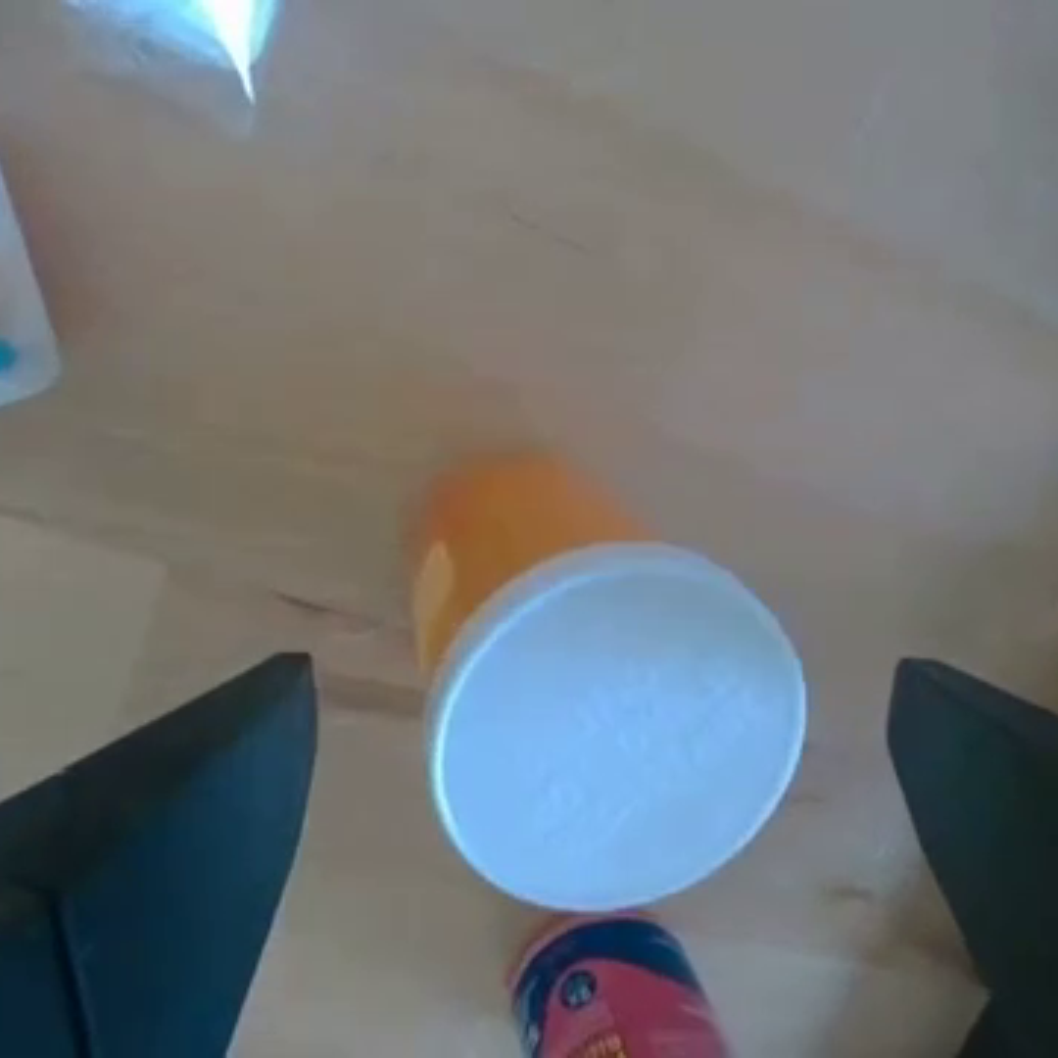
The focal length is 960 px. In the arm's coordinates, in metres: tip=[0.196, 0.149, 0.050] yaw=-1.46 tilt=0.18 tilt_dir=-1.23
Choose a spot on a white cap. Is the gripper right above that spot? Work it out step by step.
White cap: pixel (606, 721)
Where the gripper would land: (611, 695)
Gap right in the image ~ -0.002 m
Gap up in the image ~ -0.001 m
Image right, in the arm's axes = (cos(yaw), sin(yaw)) = (cos(-1.46), sin(-1.46)) = (0.111, -0.994)
Image up, in the arm's axes = (-sin(yaw), cos(yaw)) = (0.994, 0.111)
Move = gap right * image right + gap up * image up = -0.002 * (0.111, -0.994) + (-0.001) * (0.994, 0.111) = (-0.001, 0.002) m
Target = tip + move = (0.196, 0.149) + (-0.001, 0.002) = (0.195, 0.151) m
Length of the move = sqrt((-0.001)**2 + 0.002**2) = 0.002 m
Lined up (within 0.02 m)? 0.002 < 0.02, so yes
